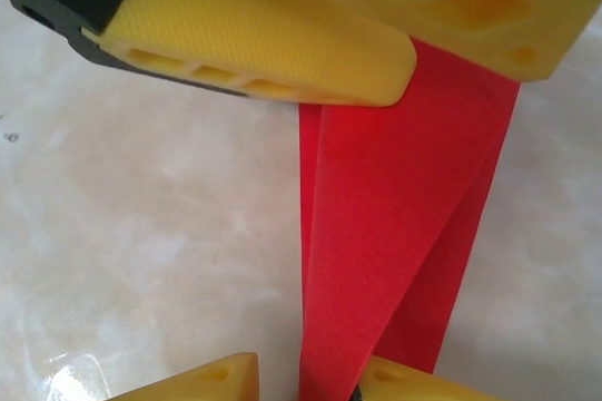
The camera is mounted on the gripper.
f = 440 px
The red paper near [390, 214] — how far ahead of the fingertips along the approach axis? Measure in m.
The red paper near [390, 214]: 0.008 m.

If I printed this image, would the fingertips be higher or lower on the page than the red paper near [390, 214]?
In the image, the fingertips appear lower than the red paper near [390, 214].

